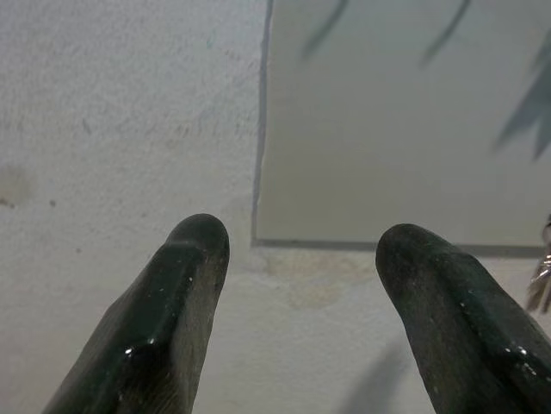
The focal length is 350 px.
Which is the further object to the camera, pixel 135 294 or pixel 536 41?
pixel 536 41

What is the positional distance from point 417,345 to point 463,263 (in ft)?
0.080

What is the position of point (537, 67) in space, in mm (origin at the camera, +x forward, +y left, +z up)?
(182, -135, 72)

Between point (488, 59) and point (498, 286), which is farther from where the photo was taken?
point (488, 59)

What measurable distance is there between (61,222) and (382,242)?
0.635ft

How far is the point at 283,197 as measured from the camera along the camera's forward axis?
8.23 inches

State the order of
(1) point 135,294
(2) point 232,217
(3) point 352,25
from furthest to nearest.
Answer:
1. (2) point 232,217
2. (3) point 352,25
3. (1) point 135,294

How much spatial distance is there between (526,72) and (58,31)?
0.236 metres

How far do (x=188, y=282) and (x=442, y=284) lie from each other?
0.050m

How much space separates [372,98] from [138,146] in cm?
12.9

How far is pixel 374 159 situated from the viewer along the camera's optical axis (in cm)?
19.9

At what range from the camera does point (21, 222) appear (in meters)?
0.210

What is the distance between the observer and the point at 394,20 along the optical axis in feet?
0.560

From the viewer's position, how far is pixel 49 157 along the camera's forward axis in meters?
0.194

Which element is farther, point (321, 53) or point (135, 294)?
point (321, 53)

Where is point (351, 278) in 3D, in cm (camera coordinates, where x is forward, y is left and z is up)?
(23.6, -5.0, -4.8)

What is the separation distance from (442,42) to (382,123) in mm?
48

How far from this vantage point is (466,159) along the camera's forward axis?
0.660 feet

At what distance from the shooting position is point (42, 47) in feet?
0.563

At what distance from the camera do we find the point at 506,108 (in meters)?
0.190

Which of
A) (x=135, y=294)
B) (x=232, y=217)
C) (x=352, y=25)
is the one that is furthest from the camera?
(x=232, y=217)

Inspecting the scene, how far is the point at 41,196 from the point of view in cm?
20.3

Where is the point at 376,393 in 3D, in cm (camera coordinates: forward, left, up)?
(28.8, -8.2, -15.4)
